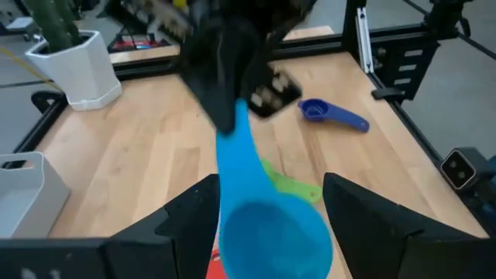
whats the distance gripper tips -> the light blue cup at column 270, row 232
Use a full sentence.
The gap between the jaw tips and the light blue cup at column 270, row 232 is about 56 millimeters.
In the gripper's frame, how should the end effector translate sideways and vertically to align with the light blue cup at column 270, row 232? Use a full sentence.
To line the gripper up with the light blue cup at column 270, row 232 in its own frame, it should move 2 millimeters right and 48 millimeters down.
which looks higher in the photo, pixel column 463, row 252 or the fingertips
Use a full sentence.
The fingertips are higher in the photo.
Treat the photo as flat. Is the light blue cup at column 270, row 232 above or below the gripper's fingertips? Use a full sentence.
The light blue cup at column 270, row 232 appears below the gripper's fingertips in the photo.
